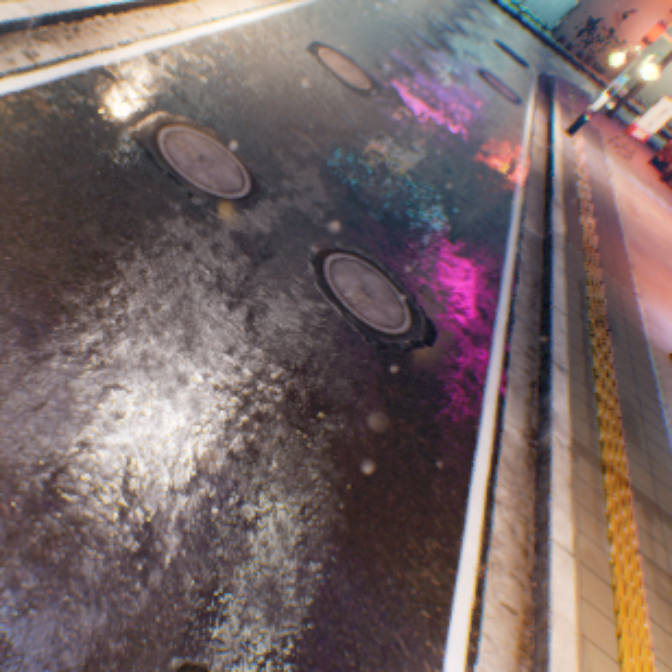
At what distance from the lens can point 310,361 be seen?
569cm

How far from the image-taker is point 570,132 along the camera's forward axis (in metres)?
17.9

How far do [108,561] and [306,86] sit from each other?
26.6 feet

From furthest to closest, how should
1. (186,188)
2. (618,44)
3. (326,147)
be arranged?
1. (618,44)
2. (326,147)
3. (186,188)

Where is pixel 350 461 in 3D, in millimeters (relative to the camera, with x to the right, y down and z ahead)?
(68, 904, 5184)

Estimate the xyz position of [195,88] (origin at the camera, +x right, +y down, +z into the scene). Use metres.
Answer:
(-1.63, -2.83, 7.74)

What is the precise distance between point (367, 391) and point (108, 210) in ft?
8.46

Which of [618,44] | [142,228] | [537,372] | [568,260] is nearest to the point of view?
[142,228]

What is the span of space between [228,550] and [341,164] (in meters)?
5.95

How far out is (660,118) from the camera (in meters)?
20.1

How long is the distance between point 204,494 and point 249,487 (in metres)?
0.36

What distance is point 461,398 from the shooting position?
6.80 meters

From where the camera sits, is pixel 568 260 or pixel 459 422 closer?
pixel 459 422

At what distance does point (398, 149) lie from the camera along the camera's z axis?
10.5 m

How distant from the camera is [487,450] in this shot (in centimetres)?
647

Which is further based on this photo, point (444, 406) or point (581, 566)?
point (444, 406)

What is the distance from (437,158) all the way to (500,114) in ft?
19.0

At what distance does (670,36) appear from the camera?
33966 millimetres

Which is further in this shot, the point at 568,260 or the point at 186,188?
the point at 568,260

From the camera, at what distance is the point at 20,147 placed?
5116mm

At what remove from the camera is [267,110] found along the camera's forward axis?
337 inches

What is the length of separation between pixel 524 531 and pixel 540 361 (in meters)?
2.77

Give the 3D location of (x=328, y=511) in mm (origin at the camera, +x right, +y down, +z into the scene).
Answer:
(-81, 1156, 4709)
